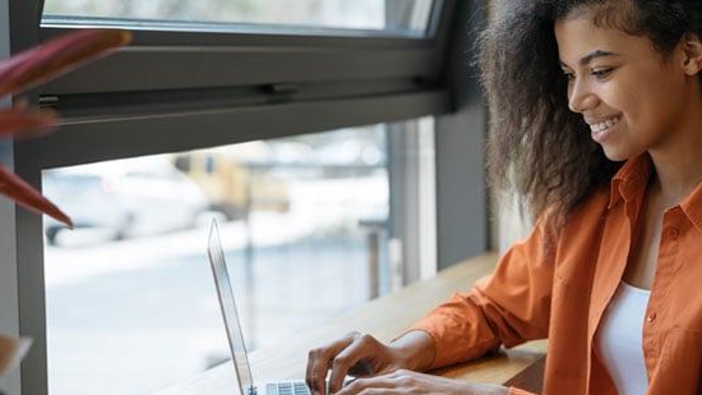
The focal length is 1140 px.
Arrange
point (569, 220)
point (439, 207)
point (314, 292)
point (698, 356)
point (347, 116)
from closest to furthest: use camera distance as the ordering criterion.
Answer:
point (698, 356) → point (569, 220) → point (347, 116) → point (439, 207) → point (314, 292)

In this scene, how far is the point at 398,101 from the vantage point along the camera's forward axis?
2780 mm

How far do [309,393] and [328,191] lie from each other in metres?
1.79

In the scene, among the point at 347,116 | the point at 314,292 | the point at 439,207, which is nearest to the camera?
the point at 347,116

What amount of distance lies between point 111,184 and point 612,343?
6.33 feet

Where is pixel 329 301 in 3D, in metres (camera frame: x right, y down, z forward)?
(-0.07, 0.33, 3.67)

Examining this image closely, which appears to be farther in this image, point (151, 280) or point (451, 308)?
point (151, 280)

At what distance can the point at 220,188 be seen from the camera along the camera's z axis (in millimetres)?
3643

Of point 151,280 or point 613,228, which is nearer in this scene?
point 613,228

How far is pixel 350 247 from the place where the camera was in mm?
3381

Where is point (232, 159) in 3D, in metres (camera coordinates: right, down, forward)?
(-0.38, -0.12, 3.69)

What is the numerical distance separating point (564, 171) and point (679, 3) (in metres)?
0.42

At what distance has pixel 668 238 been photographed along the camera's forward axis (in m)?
1.73

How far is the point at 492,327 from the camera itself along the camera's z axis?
206 centimetres

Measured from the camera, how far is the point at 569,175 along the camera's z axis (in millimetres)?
1997

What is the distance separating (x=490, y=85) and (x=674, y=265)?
0.53 meters

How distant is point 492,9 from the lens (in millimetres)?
2689

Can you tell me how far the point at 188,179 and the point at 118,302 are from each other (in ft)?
1.56

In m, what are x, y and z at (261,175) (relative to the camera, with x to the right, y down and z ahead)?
(-0.29, -0.07, 3.62)

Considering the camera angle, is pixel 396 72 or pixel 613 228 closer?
pixel 613 228

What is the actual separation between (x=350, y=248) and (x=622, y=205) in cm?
154

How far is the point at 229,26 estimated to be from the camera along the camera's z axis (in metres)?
2.18

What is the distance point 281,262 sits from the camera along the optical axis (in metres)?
3.87
